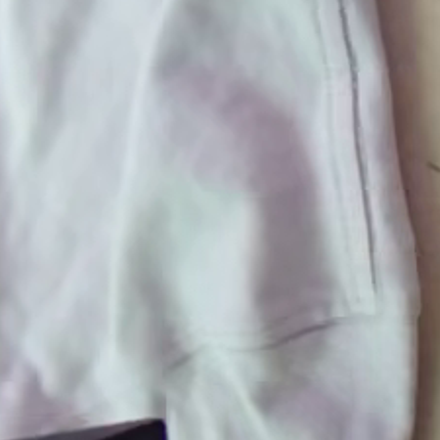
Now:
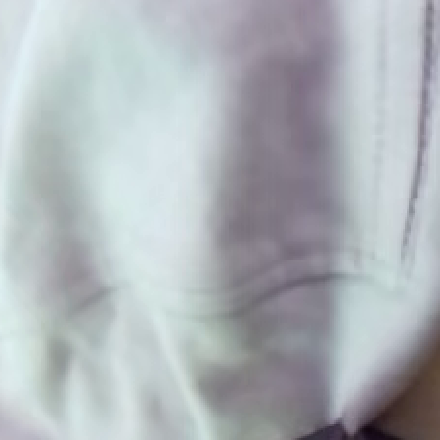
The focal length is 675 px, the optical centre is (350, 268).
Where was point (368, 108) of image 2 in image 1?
[331, 215]
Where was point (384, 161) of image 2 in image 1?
[345, 246]
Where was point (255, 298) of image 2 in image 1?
[282, 337]
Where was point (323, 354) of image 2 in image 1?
[334, 375]
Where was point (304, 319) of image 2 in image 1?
[316, 353]
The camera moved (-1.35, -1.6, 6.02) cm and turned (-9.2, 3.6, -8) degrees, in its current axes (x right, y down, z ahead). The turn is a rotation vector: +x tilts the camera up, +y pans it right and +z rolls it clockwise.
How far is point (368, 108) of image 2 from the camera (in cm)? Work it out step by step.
In image 1: (331, 215)
Lens distortion: small
Without the rotation = (331, 215) rotated by (9.2, -3.6, 8) degrees = (303, 98)
Disparity in x = 303 − 368 = -65 px
Pixels from centre = 303 − 350 = -47 px
Depth = (focal length × move right − pixels from centre × move ahead) ÷ disparity = (675 × (-1.35) − (-47) × 6.02) ÷ (-65) = (-911.25 − (-282.94)) ÷ (-65) = -628.31 ÷ (-65) = 9.7 cm
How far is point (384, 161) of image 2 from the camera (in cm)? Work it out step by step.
In image 1: (345, 246)
Lens distortion: small
Without the rotation = (345, 246) rotated by (9.2, -3.6, 8) degrees = (313, 133)
Disparity in x = 313 − 384 = -71 px
Pixels from centre = 313 − 350 = -37 px
Depth = (focal length × move right − pixels from centre × move ahead) ÷ disparity = (675 × (-1.35) − (-37) × 6.02) ÷ (-71) = (-911.25 − (-222.74)) ÷ (-71) = -688.51 ÷ (-71) = 9.7 cm
